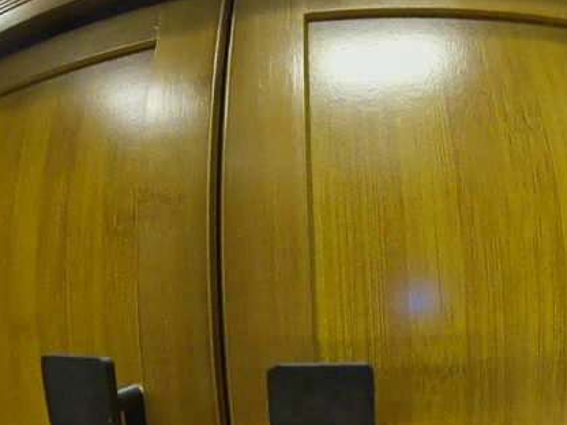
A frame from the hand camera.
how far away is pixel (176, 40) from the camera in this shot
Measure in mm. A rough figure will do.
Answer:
193
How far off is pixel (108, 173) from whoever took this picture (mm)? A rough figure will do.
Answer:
183
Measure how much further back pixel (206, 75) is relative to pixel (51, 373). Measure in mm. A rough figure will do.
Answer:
60
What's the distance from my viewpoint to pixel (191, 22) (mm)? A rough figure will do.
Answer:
194
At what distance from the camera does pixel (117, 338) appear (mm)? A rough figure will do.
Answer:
164
